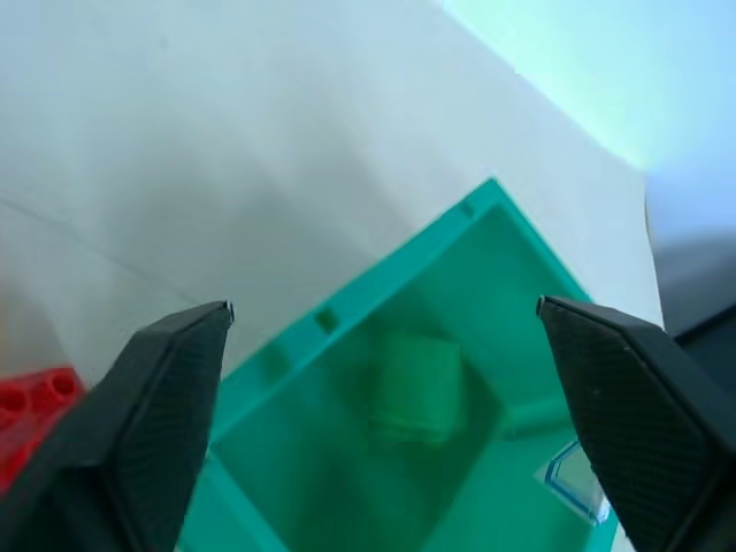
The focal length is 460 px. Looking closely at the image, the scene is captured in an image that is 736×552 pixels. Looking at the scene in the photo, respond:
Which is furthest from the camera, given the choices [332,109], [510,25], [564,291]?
[510,25]

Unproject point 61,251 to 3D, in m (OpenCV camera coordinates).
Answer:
(-0.118, -0.010, 0.176)

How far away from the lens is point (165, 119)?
22.0cm

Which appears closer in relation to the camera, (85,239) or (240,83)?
(85,239)

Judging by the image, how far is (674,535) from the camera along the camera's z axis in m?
0.064

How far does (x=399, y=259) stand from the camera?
0.159 meters

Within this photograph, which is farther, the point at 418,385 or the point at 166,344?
the point at 418,385

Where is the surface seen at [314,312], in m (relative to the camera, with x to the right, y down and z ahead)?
(-0.014, 0.011, 0.136)

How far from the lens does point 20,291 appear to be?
165 millimetres

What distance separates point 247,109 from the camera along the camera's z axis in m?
0.250

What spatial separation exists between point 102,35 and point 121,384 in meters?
0.229

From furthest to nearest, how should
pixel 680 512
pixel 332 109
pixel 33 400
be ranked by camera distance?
pixel 332 109, pixel 33 400, pixel 680 512

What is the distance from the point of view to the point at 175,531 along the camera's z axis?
0.070m

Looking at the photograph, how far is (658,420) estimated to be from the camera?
0.064 metres

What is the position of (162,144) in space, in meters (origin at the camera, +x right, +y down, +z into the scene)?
(-0.094, -0.062, 0.213)

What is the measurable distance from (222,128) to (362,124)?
0.096m

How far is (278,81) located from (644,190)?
46.0 cm

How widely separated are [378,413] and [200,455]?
0.130 m

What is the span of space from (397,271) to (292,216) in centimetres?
9.4

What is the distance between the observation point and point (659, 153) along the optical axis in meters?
0.500

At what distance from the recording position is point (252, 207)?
0.732ft

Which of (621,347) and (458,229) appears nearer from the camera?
(621,347)

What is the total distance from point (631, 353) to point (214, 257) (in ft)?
0.560
